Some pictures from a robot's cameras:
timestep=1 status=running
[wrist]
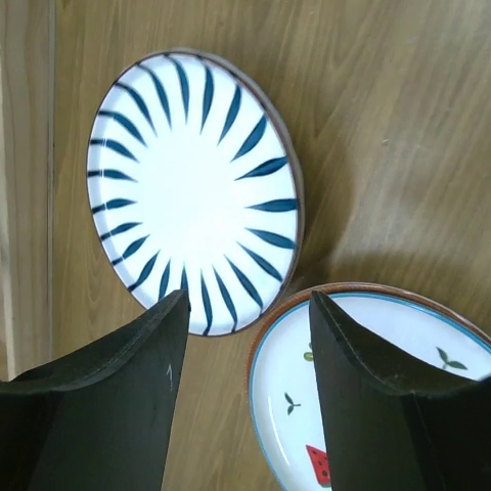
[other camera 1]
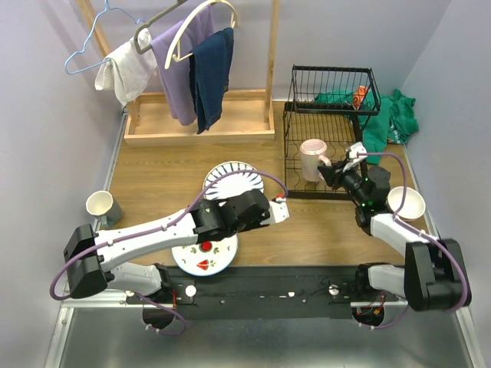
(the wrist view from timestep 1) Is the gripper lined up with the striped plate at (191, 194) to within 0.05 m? No.
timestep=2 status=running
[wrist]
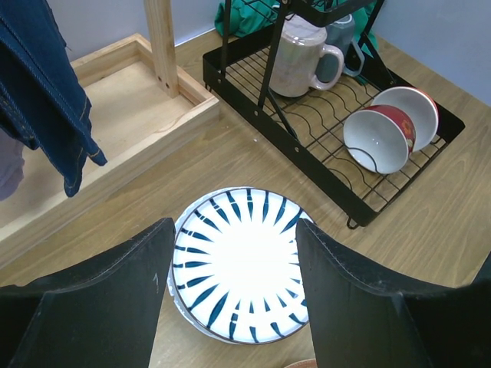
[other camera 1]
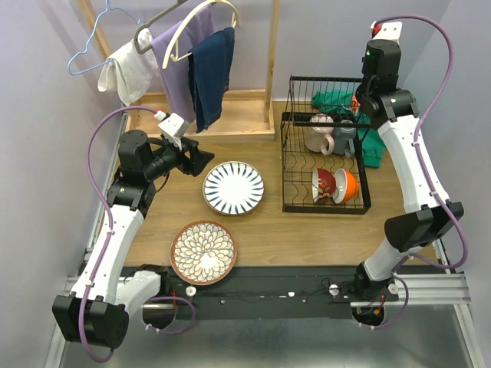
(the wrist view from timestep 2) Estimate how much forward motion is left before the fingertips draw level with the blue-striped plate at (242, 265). 0.092 m.
